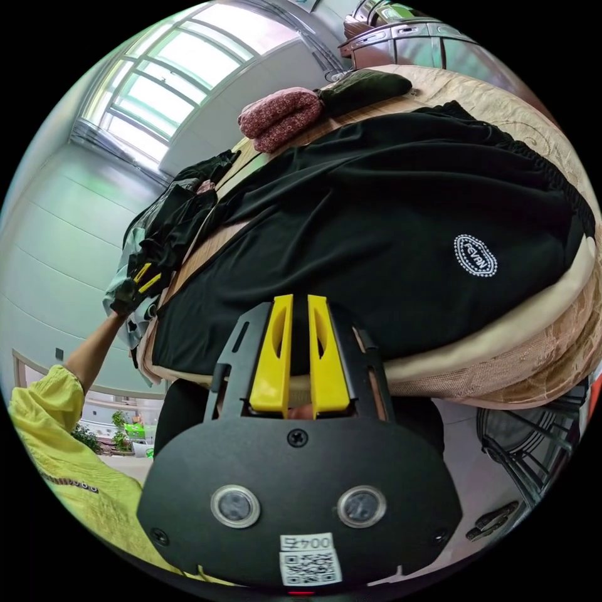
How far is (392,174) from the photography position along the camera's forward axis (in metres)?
0.17

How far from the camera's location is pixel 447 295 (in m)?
0.12

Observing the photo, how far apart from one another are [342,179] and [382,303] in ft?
0.61

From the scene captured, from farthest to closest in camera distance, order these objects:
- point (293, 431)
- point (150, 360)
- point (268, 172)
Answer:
point (150, 360) → point (268, 172) → point (293, 431)

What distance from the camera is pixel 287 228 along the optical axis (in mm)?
273

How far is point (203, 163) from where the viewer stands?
85.7 centimetres

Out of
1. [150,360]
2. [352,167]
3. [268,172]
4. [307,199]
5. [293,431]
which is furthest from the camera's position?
[150,360]

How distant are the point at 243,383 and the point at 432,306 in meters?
0.16

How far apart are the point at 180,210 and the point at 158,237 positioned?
0.574 feet

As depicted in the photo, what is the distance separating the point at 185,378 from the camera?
347 millimetres

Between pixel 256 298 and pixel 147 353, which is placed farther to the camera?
pixel 147 353

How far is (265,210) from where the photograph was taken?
31.9 centimetres

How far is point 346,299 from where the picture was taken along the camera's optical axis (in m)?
0.18

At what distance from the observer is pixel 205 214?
58.3 centimetres

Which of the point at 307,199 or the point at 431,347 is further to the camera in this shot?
the point at 307,199

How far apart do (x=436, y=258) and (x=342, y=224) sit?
124mm

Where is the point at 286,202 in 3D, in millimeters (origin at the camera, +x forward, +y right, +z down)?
(290, -26, -188)

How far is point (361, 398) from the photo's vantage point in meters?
0.06

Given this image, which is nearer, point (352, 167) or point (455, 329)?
point (455, 329)

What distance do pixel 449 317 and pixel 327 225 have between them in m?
0.19

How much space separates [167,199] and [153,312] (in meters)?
0.58

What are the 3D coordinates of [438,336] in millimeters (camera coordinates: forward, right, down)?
(121, 118, 26)

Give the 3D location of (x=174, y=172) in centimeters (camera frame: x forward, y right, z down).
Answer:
(180.7, -196.0, -205.1)
